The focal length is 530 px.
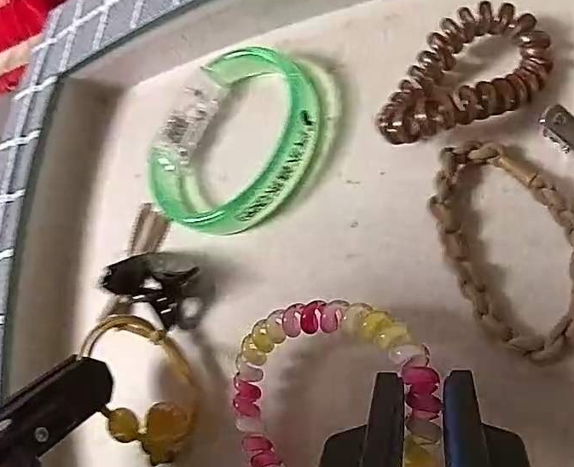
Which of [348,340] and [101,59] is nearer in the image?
[348,340]

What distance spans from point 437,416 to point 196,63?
0.634ft

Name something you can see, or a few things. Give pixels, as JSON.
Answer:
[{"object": "braided tie", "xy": [517, 245]}]

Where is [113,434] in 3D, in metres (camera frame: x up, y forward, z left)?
(-0.075, 0.186, 0.071)

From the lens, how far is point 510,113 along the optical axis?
0.147m

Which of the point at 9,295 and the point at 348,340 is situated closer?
the point at 348,340

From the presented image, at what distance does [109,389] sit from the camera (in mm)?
179

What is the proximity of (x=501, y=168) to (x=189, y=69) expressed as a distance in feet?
0.531

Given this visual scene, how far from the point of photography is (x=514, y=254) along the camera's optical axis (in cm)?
13.5

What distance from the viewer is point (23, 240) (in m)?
0.243

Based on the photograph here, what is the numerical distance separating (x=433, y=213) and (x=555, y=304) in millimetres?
44

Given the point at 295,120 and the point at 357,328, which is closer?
the point at 357,328

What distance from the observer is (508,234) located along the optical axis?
13.8 centimetres

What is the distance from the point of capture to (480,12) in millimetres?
146

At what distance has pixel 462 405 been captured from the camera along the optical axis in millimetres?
93

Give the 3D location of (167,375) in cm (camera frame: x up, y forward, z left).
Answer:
(-5.4, 19.8, 4.9)

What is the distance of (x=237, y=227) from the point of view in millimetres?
189

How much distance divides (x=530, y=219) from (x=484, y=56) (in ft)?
0.196
